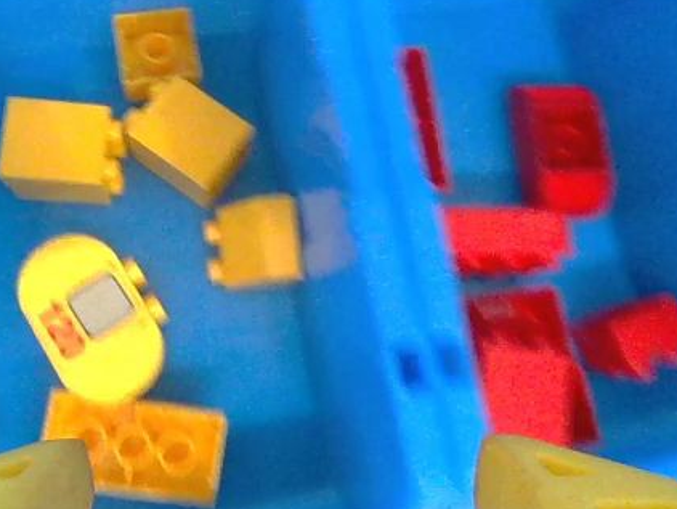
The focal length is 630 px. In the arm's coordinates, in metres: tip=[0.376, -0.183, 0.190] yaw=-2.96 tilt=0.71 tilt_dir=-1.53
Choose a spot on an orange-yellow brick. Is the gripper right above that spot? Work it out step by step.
Orange-yellow brick: at (156, 451)
Going straight down, the gripper lands at: (231, 427)
Offset right in the image: about -0.028 m
Offset up in the image: about -0.008 m
Image right, in the arm's axes = (cos(yaw), sin(yaw)) = (cos(-2.96), sin(-2.96)) = (-0.984, -0.181)
Image up, in the arm's axes = (-sin(yaw), cos(yaw)) = (0.181, -0.984)
Move = offset right * image right + offset up * image up = -0.028 * (-0.984, -0.181) + (-0.008) * (0.181, -0.984) = (0.026, 0.013) m
Target = tip + move = (0.376, -0.183) + (0.026, 0.013) = (0.402, -0.170) m
Length of the move = sqrt(0.026^2 + 0.013^2) = 0.029 m
Lined up (within 0.02 m)? 0.029 >= 0.02, so no
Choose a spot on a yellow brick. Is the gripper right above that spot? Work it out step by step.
Yellow brick: at (63, 146)
Going straight down, the gripper lands at: (231, 427)
Offset right in the image: about -0.067 m
Offset up in the image: about 0.104 m
Image right, in the arm's axes = (cos(yaw), sin(yaw)) = (cos(-2.96), sin(-2.96)) = (-0.984, -0.181)
Image up, in the arm's axes = (-sin(yaw), cos(yaw)) = (0.181, -0.984)
Move = offset right * image right + offset up * image up = -0.067 * (-0.984, -0.181) + 0.104 * (0.181, -0.984) = (0.085, -0.090) m
Target = tip + move = (0.376, -0.183) + (0.085, -0.090) = (0.461, -0.273) m
Length of the move = sqrt(0.085^2 + (-0.090)^2) = 0.124 m
Lined up (within 0.02 m)? 0.124 >= 0.02, so no
